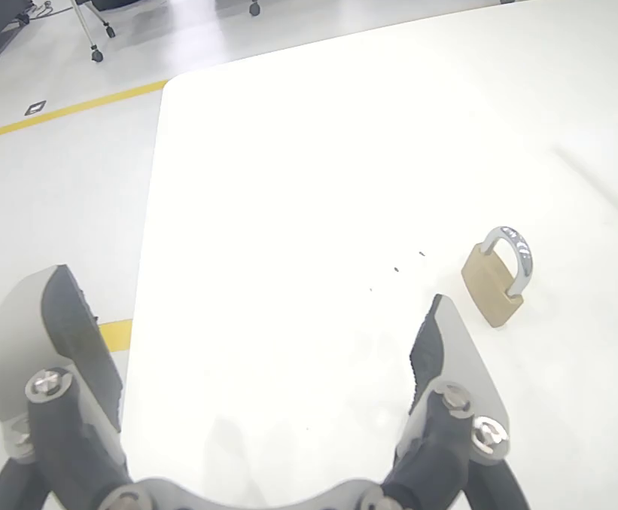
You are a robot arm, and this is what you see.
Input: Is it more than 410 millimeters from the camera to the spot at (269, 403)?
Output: no
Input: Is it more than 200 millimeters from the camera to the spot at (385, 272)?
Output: yes
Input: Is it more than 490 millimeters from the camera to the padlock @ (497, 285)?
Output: no
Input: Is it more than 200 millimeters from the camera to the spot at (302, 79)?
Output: yes
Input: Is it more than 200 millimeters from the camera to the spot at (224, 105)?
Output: yes
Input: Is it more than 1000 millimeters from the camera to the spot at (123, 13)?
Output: yes
